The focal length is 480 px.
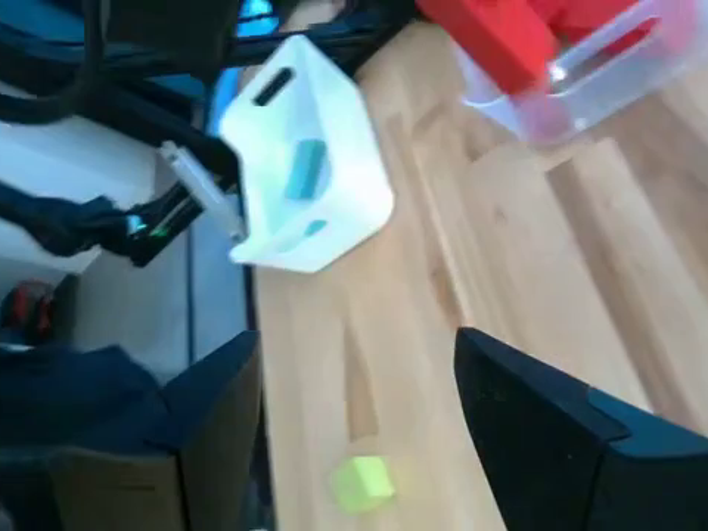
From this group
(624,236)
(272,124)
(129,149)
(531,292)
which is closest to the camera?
(624,236)

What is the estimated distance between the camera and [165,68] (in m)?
0.45

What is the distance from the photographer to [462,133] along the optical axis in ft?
1.28

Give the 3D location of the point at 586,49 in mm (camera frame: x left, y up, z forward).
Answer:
(-118, 110, 252)

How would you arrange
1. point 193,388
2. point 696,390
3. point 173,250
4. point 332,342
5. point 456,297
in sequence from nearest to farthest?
point 193,388 < point 696,390 < point 456,297 < point 332,342 < point 173,250

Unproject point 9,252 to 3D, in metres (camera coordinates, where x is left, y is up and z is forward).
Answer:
(2.244, 0.082, 2.931)

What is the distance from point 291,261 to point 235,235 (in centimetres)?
16.2

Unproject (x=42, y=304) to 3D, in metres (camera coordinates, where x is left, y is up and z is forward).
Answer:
(2.296, -0.288, 3.333)

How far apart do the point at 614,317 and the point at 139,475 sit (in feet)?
0.95

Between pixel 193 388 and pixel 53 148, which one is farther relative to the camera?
pixel 53 148

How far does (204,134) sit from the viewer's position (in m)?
0.55

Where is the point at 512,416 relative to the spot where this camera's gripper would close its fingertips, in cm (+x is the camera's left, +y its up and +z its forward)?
(-2.4, -0.6, -2.8)

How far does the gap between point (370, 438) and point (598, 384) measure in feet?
0.56

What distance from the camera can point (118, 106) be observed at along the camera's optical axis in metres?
0.48

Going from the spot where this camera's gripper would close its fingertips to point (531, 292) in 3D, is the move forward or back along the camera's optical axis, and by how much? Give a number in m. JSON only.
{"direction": "forward", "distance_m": 0.210}

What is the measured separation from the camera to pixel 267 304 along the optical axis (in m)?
0.51

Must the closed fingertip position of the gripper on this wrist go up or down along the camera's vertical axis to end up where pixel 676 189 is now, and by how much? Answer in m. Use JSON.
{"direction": "up", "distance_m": 0.061}

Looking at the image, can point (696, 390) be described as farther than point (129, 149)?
No

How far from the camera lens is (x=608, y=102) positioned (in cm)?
30.1

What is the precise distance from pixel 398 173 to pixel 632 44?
7.77 inches

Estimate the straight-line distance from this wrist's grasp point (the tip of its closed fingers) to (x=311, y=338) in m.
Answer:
0.34

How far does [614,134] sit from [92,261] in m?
3.75

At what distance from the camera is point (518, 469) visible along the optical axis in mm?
81

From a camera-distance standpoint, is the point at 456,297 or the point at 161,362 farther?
the point at 161,362

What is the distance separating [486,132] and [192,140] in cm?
33.5

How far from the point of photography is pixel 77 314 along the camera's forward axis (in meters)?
3.36

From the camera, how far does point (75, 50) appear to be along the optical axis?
0.44 m
